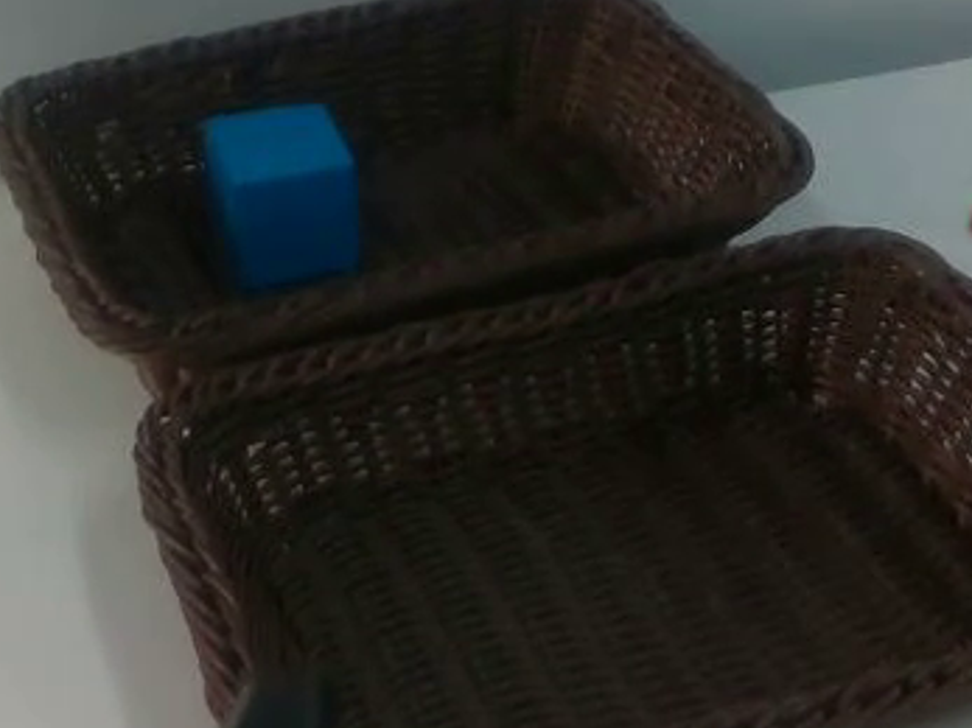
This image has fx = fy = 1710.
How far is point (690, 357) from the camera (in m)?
0.613
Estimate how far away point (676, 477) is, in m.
0.600
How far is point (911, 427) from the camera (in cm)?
60.4
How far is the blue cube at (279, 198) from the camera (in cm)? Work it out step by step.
True size ≈ 5.7 cm
Endpoints: (211, 207), (358, 188)
Size in pixels = sqrt((358 - 211)^2 + (207 - 188)^2) = 148 px
Distance = focal length * true size / size in pixels = 1710 * 5.7 / 148 = 65.9 cm
